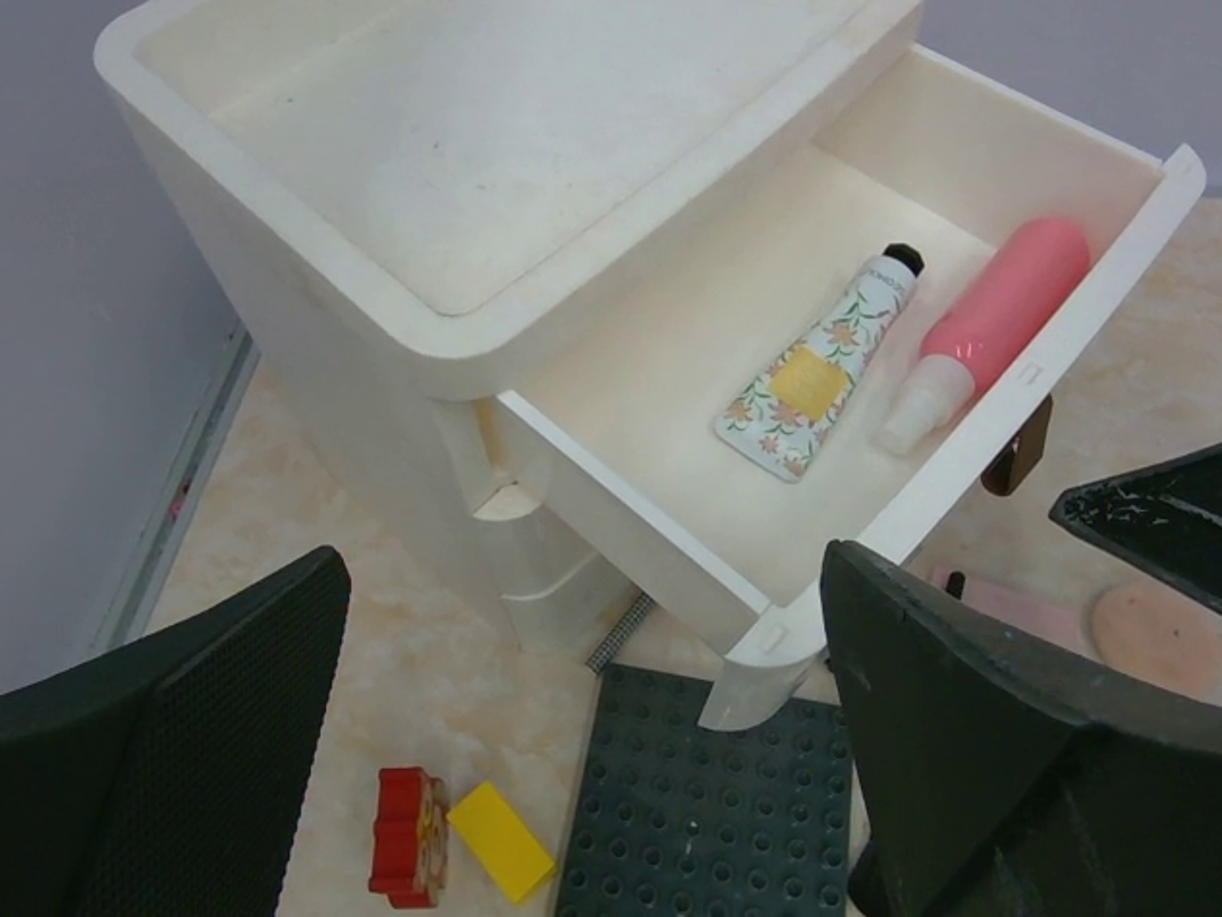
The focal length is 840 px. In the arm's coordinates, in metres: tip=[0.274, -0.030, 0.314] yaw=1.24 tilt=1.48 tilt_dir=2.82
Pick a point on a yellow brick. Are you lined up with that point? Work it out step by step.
Yellow brick: pixel (493, 831)
Going straight down, the gripper lands at: (611, 849)
Offset right in the image ≈ -0.053 m
Offset up in the image ≈ 0.005 m
Image right, in the arm's axes = (cos(yaw), sin(yaw)) = (cos(1.24), sin(1.24)) = (0.325, 0.946)
Image up, in the arm's axes = (-sin(yaw), cos(yaw)) = (-0.946, 0.325)
Move = offset right × image right + offset up × image up = -0.053 × (0.325, 0.946) + 0.005 × (-0.946, 0.325) = (-0.022, -0.049) m
New position = tip + move = (0.274, -0.030) + (-0.022, -0.049) = (0.252, -0.079) m
Distance to move = √((-0.022)² + (-0.049)²) = 0.054 m
Lined up (within 0.02 m)? 0.054 ≥ 0.02, so no
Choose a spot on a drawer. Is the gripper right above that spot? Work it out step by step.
Drawer: pixel (946, 159)
Going straight down, the gripper lands at: (611, 849)
Offset right in the image ≈ 0.153 m
Offset up in the image ≈ 0.243 m
Image right, in the arm's axes = (cos(yaw), sin(yaw)) = (cos(1.24), sin(1.24)) = (0.325, 0.946)
Image up, in the arm's axes = (-sin(yaw), cos(yaw)) = (-0.946, 0.325)
Move = offset right × image right + offset up × image up = 0.153 × (0.325, 0.946) + 0.243 × (-0.946, 0.325) = (-0.180, 0.224) m
New position = tip + move = (0.274, -0.030) + (-0.180, 0.224) = (0.094, 0.194) m
Distance to move = √((-0.180)² + 0.224²) = 0.287 m
Lined up (within 0.02 m)? 0.287 ≥ 0.02, so no
